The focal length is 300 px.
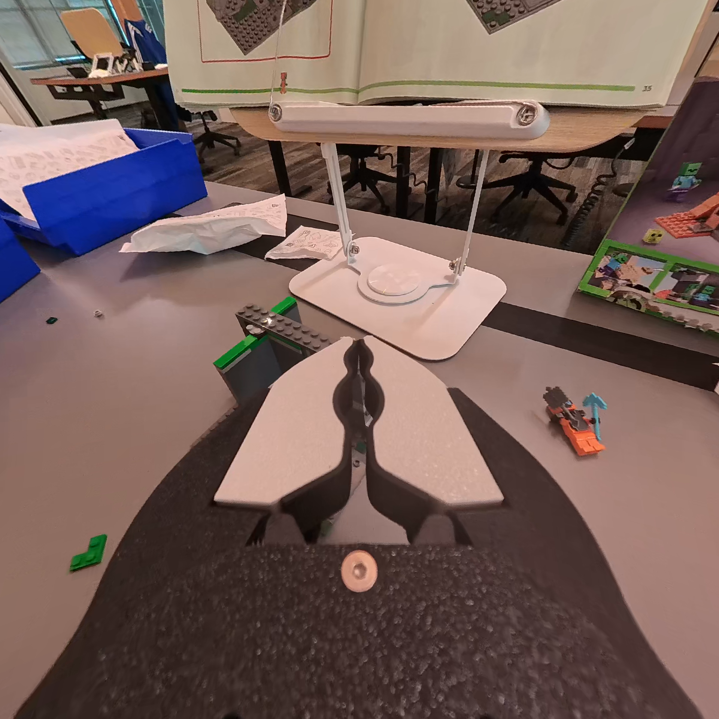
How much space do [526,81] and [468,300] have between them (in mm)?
183

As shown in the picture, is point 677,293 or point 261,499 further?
point 677,293

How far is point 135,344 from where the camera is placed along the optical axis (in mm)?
325

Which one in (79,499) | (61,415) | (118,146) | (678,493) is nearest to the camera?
(678,493)

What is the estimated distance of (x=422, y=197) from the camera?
7.526ft

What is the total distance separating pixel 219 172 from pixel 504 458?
385.1 cm

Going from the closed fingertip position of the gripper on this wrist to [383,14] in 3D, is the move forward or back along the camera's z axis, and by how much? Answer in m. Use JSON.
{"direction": "forward", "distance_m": 0.059}

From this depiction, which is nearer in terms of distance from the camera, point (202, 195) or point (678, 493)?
point (678, 493)

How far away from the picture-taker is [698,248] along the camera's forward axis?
0.259m

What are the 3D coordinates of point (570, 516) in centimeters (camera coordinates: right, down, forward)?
(4.3, 3.2, 6.1)

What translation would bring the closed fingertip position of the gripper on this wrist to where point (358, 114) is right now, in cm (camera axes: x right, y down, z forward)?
(-0.1, -17.3, 7.9)

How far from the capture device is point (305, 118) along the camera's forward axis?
23.8 cm

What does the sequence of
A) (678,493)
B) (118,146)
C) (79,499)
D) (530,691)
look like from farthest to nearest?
(118,146) → (79,499) → (678,493) → (530,691)

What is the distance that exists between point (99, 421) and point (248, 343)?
0.562 ft

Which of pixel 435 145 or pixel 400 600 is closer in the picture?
pixel 400 600

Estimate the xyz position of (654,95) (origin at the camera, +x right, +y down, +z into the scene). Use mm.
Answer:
(168, -151, 172)

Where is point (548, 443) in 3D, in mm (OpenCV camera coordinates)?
(139, 62, 223)

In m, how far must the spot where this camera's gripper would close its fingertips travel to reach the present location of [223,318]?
0.258

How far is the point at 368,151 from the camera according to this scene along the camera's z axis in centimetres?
203.0

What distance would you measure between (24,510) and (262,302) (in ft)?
0.852

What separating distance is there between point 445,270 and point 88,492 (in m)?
0.398

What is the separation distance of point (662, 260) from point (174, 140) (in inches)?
27.79

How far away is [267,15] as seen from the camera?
23.6 centimetres

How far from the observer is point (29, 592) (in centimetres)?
18.0

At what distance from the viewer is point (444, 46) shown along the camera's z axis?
194 millimetres

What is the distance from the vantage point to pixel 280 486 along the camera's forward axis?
6.7 centimetres

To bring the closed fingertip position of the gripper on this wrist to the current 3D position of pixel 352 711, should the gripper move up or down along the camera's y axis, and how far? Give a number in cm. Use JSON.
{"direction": "down", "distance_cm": 5.1}
